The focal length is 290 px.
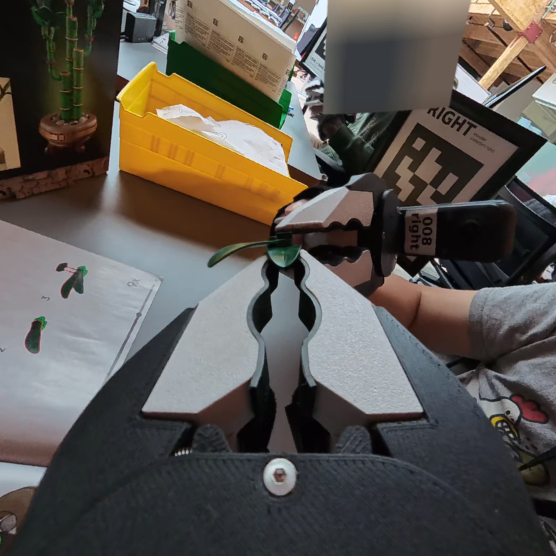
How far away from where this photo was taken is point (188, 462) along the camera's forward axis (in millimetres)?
53

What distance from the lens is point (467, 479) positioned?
0.169 feet

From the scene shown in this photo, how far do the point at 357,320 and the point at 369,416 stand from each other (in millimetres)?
32

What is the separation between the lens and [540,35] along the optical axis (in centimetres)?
463.5

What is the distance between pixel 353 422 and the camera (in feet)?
0.21

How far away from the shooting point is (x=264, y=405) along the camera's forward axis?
0.28m

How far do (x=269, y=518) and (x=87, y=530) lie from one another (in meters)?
0.03

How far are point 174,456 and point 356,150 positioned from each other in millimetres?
924

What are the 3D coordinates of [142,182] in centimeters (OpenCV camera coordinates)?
(-20.0, -14.3, 43.4)

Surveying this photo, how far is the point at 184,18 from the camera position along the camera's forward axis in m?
0.60

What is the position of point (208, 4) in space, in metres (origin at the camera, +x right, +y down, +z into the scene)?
(-0.133, -0.541, 0.570)

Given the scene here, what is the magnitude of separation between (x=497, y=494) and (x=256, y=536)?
0.04m

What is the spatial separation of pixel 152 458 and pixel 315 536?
0.111ft

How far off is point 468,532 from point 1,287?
338 mm

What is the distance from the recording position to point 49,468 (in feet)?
0.19

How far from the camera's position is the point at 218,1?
562 millimetres

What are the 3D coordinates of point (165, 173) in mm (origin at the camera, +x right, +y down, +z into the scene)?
(-166, -156, 434)

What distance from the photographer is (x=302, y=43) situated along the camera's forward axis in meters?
2.27
